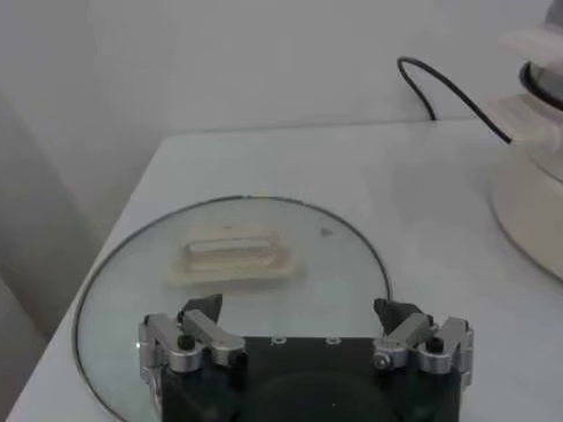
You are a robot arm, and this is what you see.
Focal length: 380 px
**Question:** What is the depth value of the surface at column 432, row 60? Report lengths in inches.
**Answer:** The depth is 22.8in.

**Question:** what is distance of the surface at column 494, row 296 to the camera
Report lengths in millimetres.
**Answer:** 336mm from the camera.

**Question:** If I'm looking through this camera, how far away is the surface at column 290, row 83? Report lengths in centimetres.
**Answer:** That's 59.0cm.

